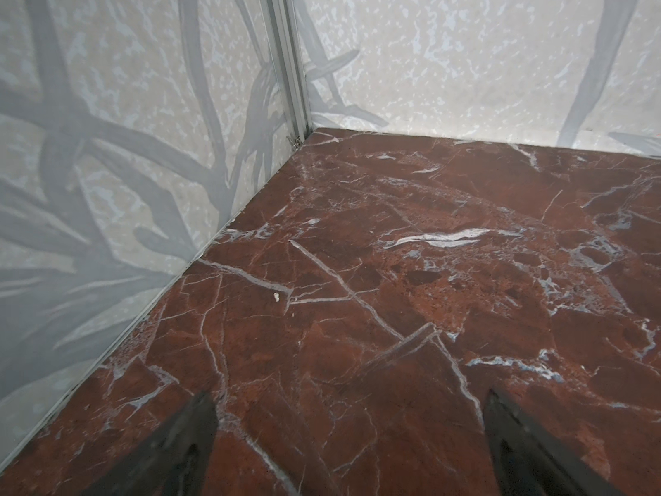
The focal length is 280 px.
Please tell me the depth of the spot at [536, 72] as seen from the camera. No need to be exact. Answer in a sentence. I'd say 320 mm.
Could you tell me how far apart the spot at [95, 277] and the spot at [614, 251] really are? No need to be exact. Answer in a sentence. I'd say 447 mm.
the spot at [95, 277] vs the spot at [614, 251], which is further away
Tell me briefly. the spot at [95, 277]
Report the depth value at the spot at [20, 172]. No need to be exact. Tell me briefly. 208 mm, roughly.
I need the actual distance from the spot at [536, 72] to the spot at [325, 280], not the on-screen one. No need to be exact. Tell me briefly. Roughly 350 mm in a straight line.
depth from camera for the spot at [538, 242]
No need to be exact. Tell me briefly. Somewhere near 232 mm.
